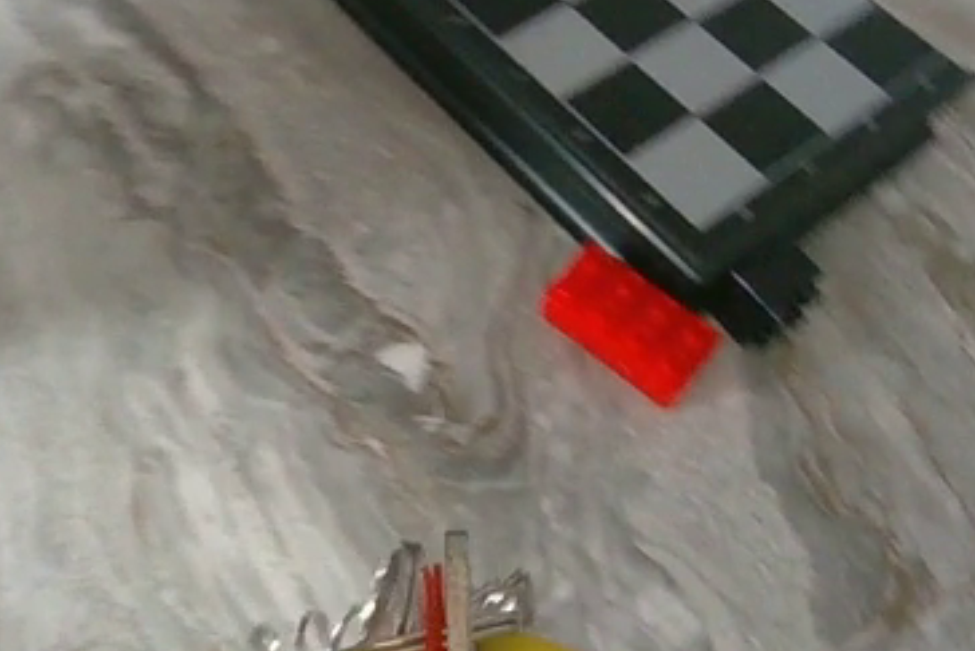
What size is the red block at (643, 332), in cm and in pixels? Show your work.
True size ≈ 6.2 cm
Edge pixels: (565, 275), (697, 372)
Size in pixels = sqrt((697 - 565)^2 + (372 - 275)^2) = 164 px
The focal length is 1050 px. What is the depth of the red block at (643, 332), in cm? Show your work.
Distance = focal length * true size / size in pixels = 1050 * 6.2 / 164 = 39.7 cm
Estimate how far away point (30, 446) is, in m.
0.38
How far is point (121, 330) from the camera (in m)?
0.41
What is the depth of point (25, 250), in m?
0.42
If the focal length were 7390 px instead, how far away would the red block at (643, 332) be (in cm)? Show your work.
Distance = focal length * true size / size in pixels = 7390 * 6.2 / 164 = 279.4 cm
